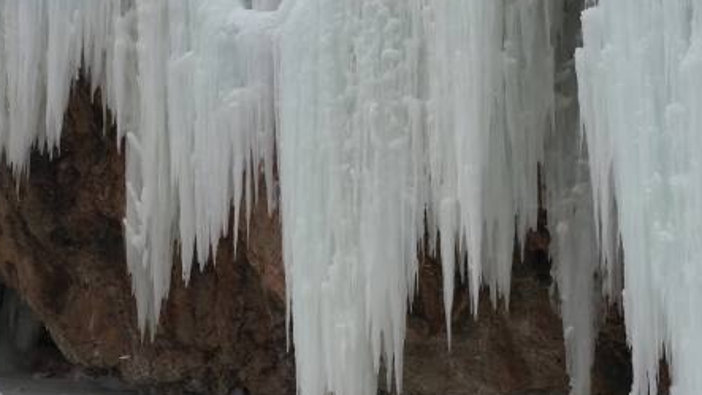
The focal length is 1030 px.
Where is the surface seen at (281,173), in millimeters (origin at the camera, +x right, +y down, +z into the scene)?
(-362, -124, 5422)

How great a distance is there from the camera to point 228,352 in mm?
7563

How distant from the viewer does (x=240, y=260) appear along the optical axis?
23.6 ft

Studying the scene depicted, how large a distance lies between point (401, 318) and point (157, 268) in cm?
214

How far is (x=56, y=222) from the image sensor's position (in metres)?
7.59

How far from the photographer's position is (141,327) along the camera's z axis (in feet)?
23.1

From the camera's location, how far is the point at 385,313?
5119 millimetres

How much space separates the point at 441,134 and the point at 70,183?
11.7 feet

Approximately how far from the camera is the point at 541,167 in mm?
5184

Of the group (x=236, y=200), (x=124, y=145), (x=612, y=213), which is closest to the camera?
(x=612, y=213)

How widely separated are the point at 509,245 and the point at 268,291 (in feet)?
7.81

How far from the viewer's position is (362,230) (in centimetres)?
515

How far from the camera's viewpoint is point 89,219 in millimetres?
7510

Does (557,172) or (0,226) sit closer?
(557,172)

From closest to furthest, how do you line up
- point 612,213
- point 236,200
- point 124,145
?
point 612,213 → point 236,200 → point 124,145

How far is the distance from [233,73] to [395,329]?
6.00ft

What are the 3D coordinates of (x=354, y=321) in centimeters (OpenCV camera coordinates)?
(2, 61, 515)

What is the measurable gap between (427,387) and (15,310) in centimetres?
438

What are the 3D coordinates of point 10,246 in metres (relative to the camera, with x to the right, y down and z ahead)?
(-2.50, 0.36, 7.77)

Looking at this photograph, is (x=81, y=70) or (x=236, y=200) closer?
(x=236, y=200)

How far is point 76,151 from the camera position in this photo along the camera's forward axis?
7432 mm

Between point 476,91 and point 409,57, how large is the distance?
0.49 metres
